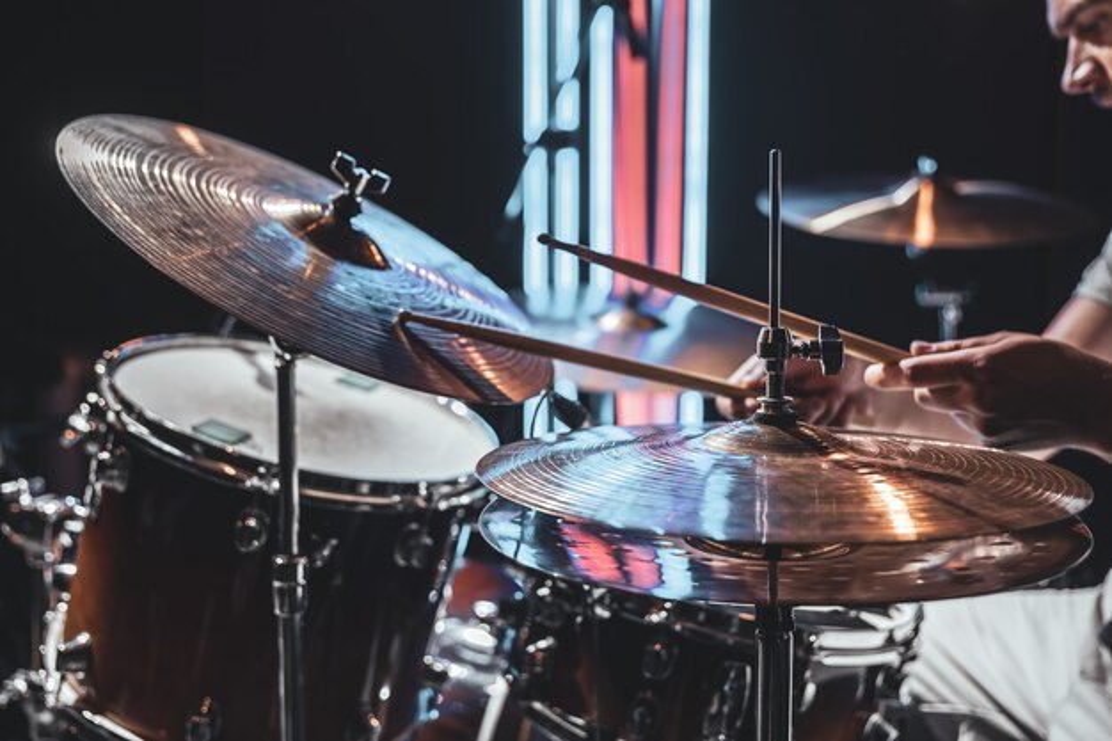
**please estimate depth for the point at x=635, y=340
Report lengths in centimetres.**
199.8 centimetres from the camera.

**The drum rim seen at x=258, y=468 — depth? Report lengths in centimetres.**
I'd say 152.4 centimetres.

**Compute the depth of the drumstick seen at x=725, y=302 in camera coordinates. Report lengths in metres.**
Approximately 1.409 metres.

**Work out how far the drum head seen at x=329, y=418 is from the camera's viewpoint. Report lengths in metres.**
Roughly 1.664 metres.

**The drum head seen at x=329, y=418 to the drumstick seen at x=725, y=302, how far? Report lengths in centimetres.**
Looks like 40.1 centimetres.

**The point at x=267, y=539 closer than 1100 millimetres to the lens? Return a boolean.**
False

